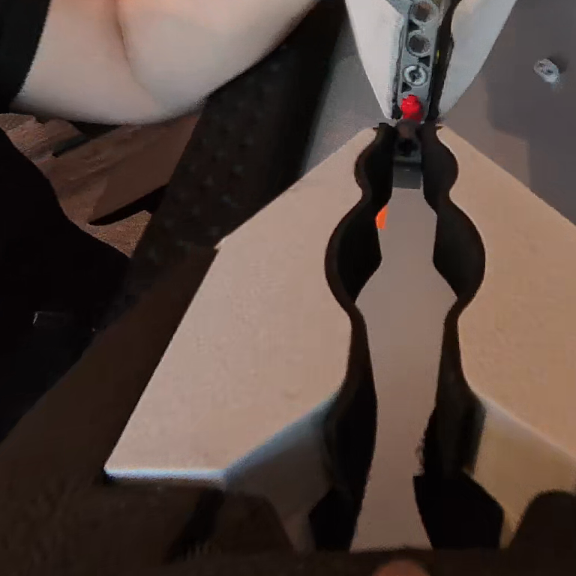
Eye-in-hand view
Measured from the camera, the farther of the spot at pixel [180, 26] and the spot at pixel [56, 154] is the spot at pixel [56, 154].
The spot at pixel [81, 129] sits 117.6 inches from the camera.
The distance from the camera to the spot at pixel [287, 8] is 13.6 inches.
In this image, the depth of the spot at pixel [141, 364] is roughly 3.3 inches.
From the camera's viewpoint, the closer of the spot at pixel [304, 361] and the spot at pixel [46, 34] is the spot at pixel [304, 361].
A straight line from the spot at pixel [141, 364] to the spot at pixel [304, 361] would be 0.8 inches long.
